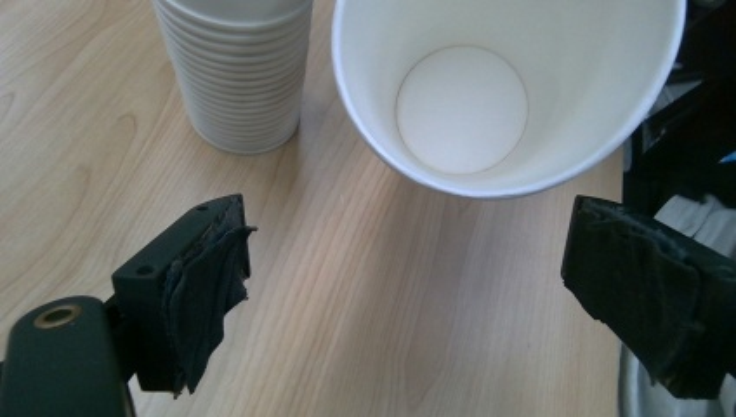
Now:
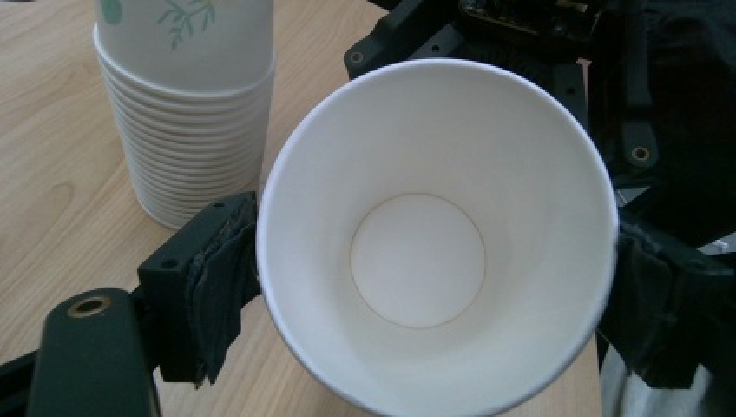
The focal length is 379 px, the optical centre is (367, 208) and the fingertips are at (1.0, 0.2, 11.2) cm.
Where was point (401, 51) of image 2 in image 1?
out of view
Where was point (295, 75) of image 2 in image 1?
out of view
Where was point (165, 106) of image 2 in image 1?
[214, 37]
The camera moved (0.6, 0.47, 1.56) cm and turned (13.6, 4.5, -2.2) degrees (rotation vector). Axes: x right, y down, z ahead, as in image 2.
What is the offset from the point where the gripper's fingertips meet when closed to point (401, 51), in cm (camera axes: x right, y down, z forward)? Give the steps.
Match in image 1: out of view, so can't triangulate
Depth by eye ≈ 15.1 cm
Right of the camera = (x − centre x) × depth / focal length = (401 − 367) × 15.1 / 379 = 1.4 cm
Down from the camera = (y − centre y) × depth / focal length = (51 − 208) × 15.1 / 379 = -6.3 cm
From the fingertips = (right, down, depth) − fingertips = (1.4, -6.3, 15.1) − (1.0, 0.2, 11.2) = (0.4, -6.5, 3.9) cm
Is that point where the fingertips would close? no
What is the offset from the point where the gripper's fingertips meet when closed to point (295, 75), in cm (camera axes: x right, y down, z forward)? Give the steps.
Match in image 1: out of view, so can't triangulate
Depth by eye ≈ 33.4 cm
Right of the camera = (x − centre x) × depth / focal length = (295 − 367) × 33.4 / 379 = -6.3 cm
Down from the camera = (y − centre y) × depth / focal length = (75 − 208) × 33.4 / 379 = -11.7 cm
From the fingertips = (right, down, depth) − fingertips = (-6.3, -11.7, 33.4) − (1.0, 0.2, 11.2) = (-7.3, -11.9, 22.2) cm
Is that point where the fingertips would close? no
